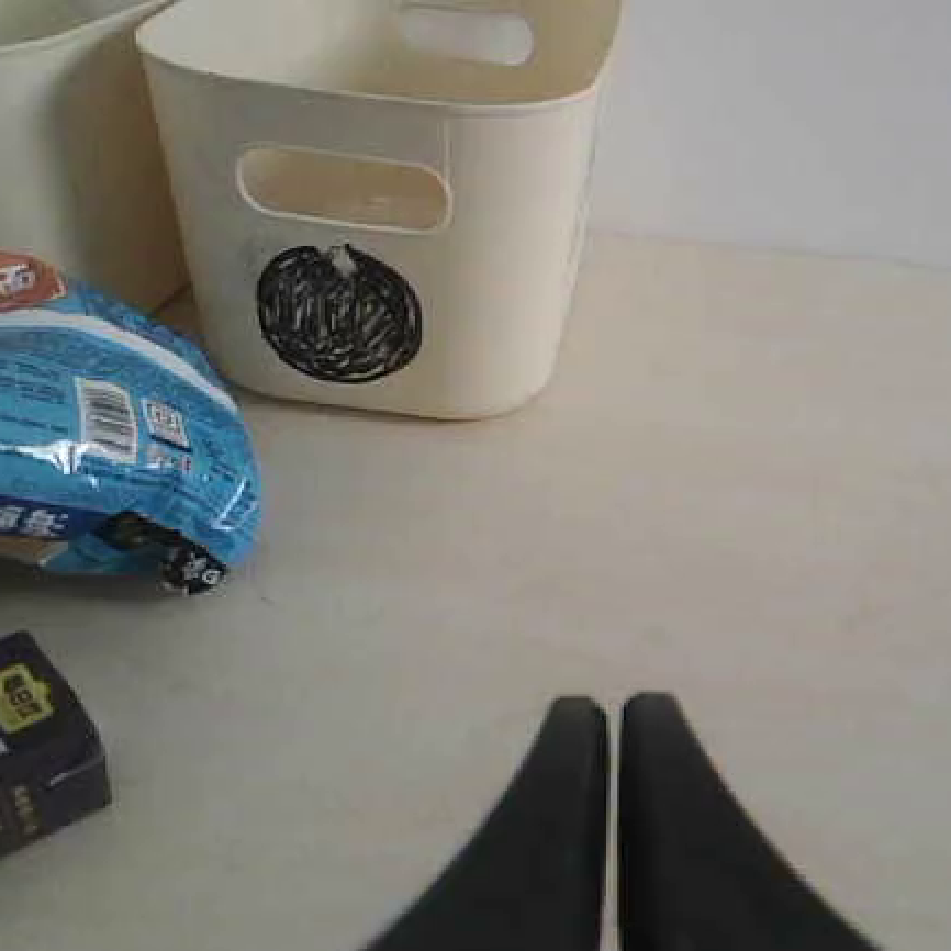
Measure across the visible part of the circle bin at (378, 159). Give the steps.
True span ≈ 16.3 cm
Edges: (178, 209), (585, 209)
Span in the image = 585 - 178 = 407 px
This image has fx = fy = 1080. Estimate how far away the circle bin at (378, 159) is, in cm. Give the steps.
Depth = focal length · true span / span in the image = 1080 · 16.3 / 407 = 43.3 cm
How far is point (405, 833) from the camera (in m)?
0.310
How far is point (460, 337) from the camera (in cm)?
44.9
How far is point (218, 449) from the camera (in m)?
0.373
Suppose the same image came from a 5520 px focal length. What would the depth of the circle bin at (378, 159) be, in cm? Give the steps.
Depth = focal length · true span / span in the image = 5520 · 16.3 / 407 = 221.1 cm
